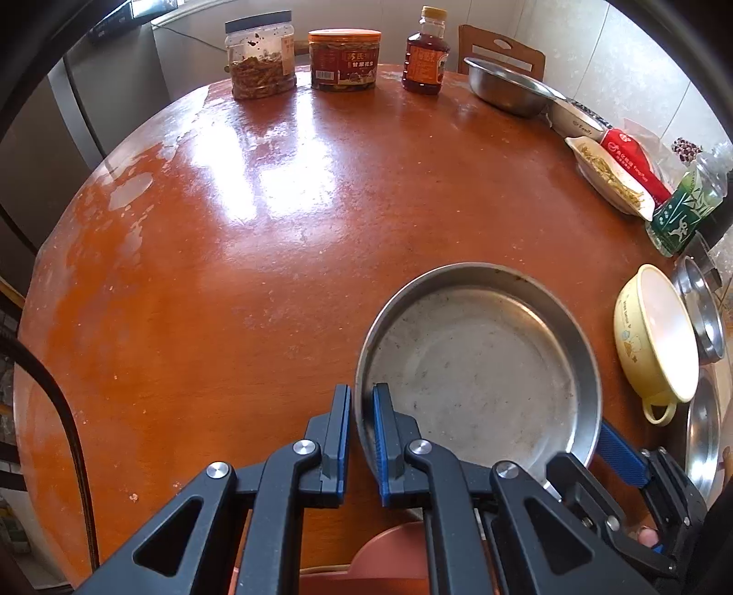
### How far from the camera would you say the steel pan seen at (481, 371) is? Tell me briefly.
The z-distance from the camera to the steel pan seen at (481, 371) is 0.136 m.

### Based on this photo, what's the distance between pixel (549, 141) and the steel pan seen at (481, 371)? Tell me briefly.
The 3D distance between pixel (549, 141) and the steel pan seen at (481, 371) comes to 0.401 m.

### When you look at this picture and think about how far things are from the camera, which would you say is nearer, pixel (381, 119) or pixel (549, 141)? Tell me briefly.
Comparing pixel (381, 119) with pixel (549, 141), the nearer to the camera is pixel (381, 119).

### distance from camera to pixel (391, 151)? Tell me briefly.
Pixel (391, 151) lies at roughly 0.221 m from the camera.

